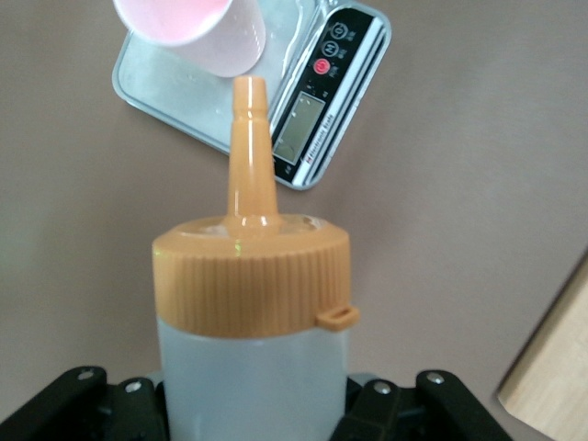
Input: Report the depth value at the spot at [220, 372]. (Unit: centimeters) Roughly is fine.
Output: Its depth is about 7 centimeters.
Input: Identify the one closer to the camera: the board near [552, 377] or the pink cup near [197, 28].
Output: the pink cup
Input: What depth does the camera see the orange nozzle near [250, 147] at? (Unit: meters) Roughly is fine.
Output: Approximately 0.09 meters.
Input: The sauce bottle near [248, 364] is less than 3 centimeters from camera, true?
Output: no
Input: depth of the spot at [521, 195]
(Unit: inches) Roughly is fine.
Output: 10 inches.
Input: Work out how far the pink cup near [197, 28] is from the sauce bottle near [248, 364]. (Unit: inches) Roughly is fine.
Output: ~7 inches
